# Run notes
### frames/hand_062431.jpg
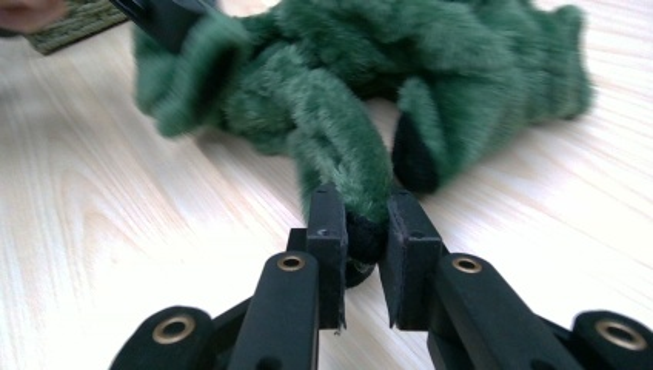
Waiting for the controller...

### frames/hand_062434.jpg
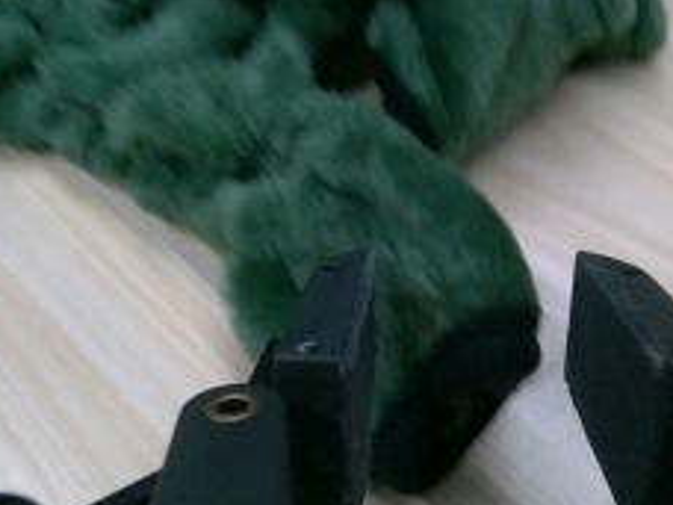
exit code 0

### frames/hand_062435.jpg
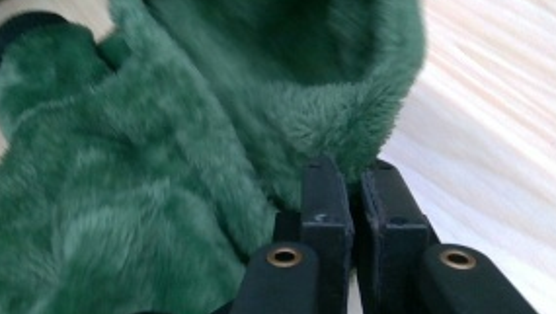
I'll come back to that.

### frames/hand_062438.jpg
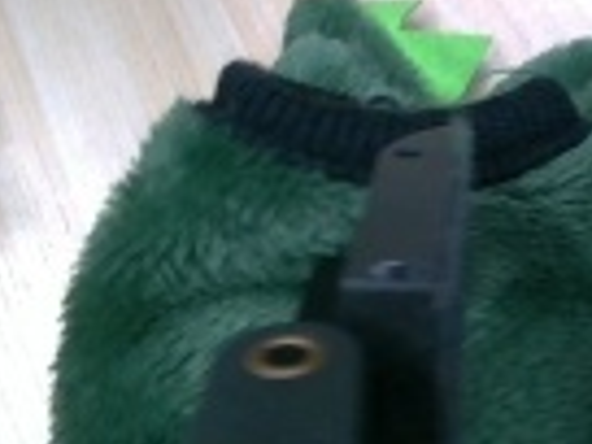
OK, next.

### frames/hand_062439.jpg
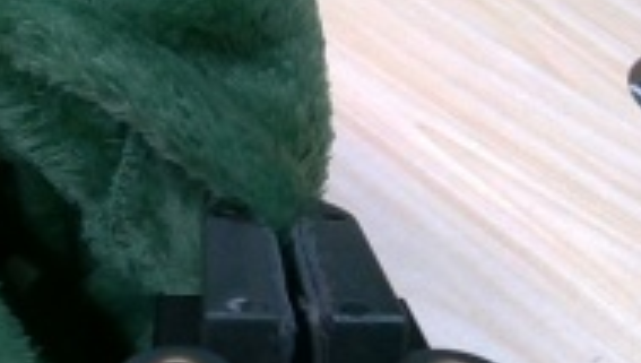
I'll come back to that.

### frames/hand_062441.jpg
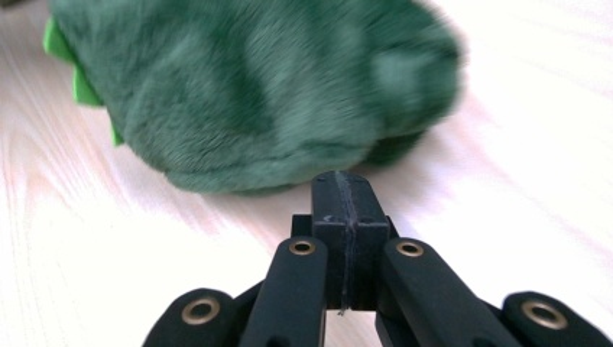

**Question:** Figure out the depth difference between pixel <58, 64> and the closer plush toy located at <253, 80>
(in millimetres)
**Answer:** 107 millimetres

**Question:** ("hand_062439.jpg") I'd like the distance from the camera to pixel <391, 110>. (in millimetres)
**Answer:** 301 millimetres

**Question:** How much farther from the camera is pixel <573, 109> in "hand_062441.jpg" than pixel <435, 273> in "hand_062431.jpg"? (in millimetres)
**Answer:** 84 millimetres

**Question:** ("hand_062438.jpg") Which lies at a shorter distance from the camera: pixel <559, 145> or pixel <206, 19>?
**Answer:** pixel <559, 145>

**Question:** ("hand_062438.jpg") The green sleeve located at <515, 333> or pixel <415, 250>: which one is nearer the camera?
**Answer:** pixel <415, 250>

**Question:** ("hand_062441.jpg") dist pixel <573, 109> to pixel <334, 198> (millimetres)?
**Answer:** 147 millimetres

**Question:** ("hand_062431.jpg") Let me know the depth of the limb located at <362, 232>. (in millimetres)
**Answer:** 88 millimetres

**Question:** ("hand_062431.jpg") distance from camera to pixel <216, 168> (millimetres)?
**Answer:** 181 millimetres

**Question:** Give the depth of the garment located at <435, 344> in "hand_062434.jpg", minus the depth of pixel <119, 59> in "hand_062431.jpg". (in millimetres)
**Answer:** -152 millimetres

